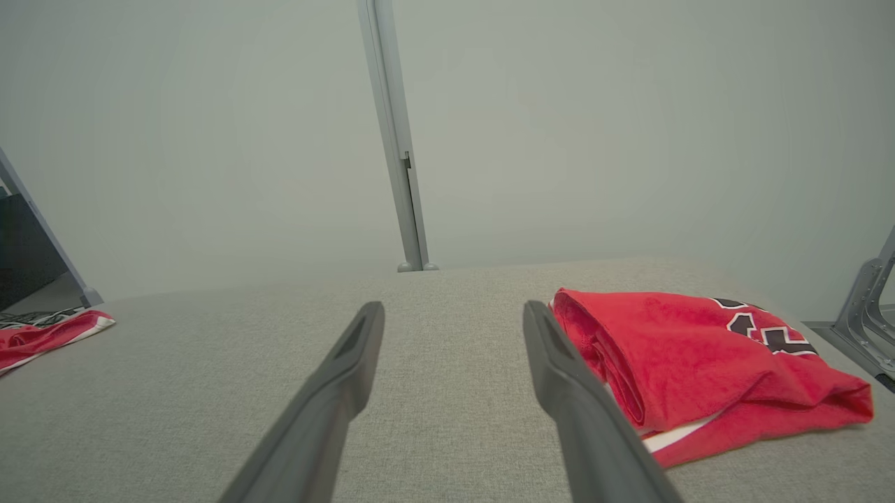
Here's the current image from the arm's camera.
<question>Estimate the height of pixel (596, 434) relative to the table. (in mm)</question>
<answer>165 mm.</answer>
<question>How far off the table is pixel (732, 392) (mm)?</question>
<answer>17 mm.</answer>
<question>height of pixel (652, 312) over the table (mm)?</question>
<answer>34 mm.</answer>
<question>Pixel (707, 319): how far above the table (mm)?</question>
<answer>24 mm.</answer>
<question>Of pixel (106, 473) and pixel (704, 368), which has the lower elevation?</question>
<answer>Pixel (106, 473).</answer>
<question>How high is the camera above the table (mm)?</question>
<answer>225 mm.</answer>
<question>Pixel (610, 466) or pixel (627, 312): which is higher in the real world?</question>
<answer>Pixel (610, 466).</answer>
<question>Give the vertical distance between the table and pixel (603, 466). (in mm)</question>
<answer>165 mm.</answer>
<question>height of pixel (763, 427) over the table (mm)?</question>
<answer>0 mm.</answer>
